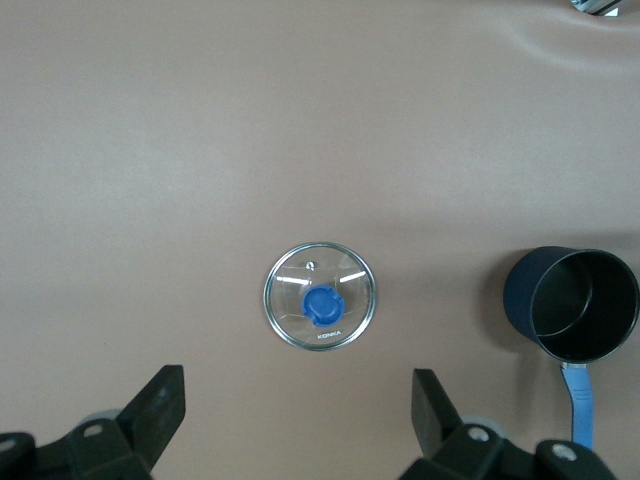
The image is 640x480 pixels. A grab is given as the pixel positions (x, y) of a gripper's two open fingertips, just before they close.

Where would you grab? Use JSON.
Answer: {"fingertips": [[295, 310], [347, 293]]}

